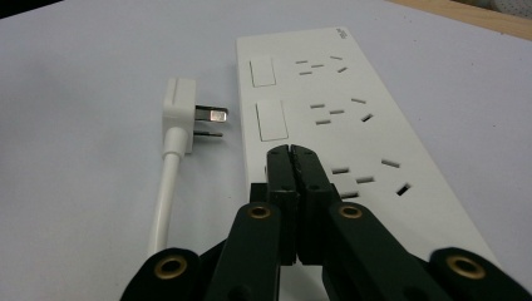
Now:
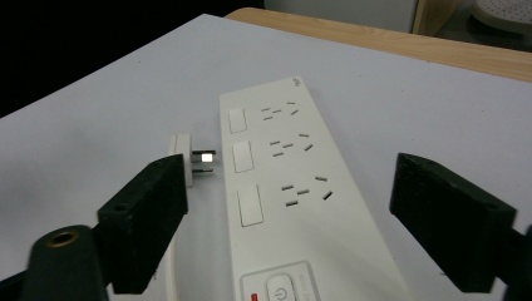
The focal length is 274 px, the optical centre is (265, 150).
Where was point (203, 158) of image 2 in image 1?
[213, 116]
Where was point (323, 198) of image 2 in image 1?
[396, 193]
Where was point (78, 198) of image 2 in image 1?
[28, 153]
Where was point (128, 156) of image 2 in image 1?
[106, 104]
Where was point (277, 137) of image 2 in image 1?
[321, 99]
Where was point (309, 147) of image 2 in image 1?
[367, 117]
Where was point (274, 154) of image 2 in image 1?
[317, 122]
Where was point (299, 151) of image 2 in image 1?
[353, 121]
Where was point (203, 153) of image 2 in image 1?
[212, 110]
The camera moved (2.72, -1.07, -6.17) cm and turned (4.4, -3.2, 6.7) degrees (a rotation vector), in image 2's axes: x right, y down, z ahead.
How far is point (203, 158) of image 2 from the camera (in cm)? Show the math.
In image 1: (213, 116)
Lens distortion: small
Corrected for the turn = (213, 116) rotated by (-4.4, 3.2, -6.7) degrees = (227, 143)
Shift in x = 227 - 203 = 24 px
Pixels from centre = 227 - 265 = -38 px
Depth = (focal length · move right - pixels from centre · move ahead) / shift = (274 · 2.72 - (-38) · (-6.17)) / 24 = (745.28 - 234.46) / 24 = 510.82 / 24 = 21.3 cm
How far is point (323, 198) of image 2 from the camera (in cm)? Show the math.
In image 1: (396, 193)
Lens distortion: small
Corrected for the turn = (396, 193) rotated by (-4.4, 3.2, -6.7) degrees = (423, 199)
Shift in x = 423 - 323 = 100 px
Pixels from centre = 423 - 265 = 158 px
Depth = (focal length · move right - pixels from centre · move ahead) / shift = (274 · 2.72 - 158 · (-6.17)) / 100 = (745.28 - (-974.86)) / 100 = 1720.14 / 100 = 17.2 cm
